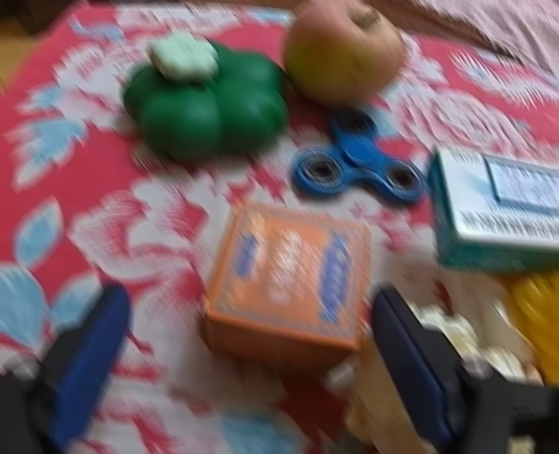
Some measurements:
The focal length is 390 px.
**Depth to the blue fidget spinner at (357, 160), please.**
It's about 19.8 centimeters away.

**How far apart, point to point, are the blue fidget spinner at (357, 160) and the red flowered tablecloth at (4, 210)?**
I'd say 18.7 centimeters.

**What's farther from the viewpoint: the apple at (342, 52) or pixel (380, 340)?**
I think the apple at (342, 52).

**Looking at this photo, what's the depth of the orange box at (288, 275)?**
That's 11.8 centimeters.

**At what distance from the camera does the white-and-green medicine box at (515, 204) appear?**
Around 13.3 centimeters.

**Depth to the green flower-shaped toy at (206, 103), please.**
It's roughly 18.4 centimeters from the lens.

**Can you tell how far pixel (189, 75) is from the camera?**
About 18.5 centimeters from the camera.

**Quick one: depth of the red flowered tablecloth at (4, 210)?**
Estimated at 16.3 centimeters.

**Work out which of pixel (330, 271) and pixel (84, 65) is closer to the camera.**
That would be pixel (330, 271).

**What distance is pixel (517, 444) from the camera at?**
Approximately 8.6 centimeters.

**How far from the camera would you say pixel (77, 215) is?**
16.9 centimeters.

